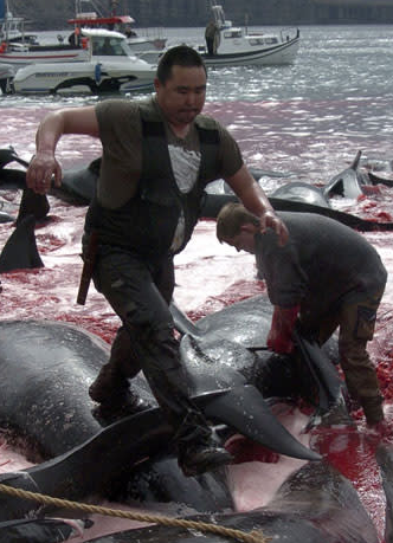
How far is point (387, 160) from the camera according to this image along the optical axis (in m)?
19.1

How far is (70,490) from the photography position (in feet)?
12.4

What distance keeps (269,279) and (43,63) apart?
38.5 meters

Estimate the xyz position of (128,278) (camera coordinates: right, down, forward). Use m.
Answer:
(-0.32, 0.03, 4.04)

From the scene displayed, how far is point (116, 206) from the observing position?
4021 millimetres

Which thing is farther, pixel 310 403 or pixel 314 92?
pixel 314 92

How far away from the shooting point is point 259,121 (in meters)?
28.1

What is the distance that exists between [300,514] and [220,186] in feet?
35.6

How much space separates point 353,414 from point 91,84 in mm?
36326

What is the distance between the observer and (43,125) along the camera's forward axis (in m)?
4.04

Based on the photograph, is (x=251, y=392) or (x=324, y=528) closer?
(x=324, y=528)

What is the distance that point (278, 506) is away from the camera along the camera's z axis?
12.5ft

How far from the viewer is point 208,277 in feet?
29.7

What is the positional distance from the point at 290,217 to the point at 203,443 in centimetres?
236

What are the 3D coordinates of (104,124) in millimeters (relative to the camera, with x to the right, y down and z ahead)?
(-421, -668, 3956)

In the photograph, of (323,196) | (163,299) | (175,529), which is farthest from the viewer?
(323,196)

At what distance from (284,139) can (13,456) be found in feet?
64.6

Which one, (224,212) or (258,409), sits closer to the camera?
(258,409)

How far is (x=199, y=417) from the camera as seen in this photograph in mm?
3912

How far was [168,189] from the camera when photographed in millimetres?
4014

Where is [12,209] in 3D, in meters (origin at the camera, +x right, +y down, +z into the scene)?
(-3.00, -1.00, 13.94)

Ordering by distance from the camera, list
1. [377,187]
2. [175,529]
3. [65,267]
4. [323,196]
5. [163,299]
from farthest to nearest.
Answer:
[377,187] → [323,196] → [65,267] → [163,299] → [175,529]

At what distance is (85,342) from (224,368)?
3.09 ft
